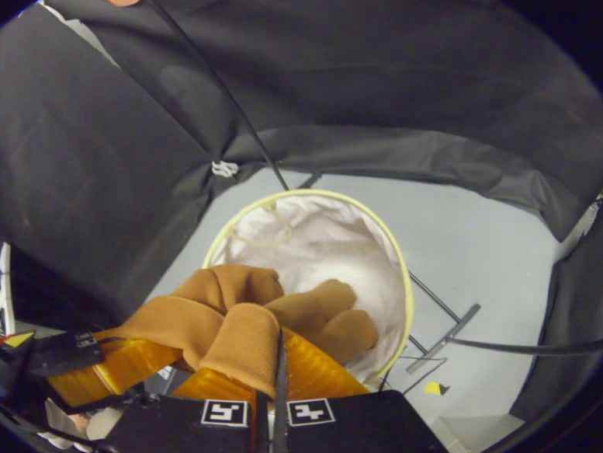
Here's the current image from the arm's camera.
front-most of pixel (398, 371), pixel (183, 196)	pixel (398, 371)
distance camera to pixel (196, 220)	39.3 inches
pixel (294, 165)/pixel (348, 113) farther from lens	pixel (294, 165)
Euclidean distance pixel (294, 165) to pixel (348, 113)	15.0 inches
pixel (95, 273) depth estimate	35.9 inches
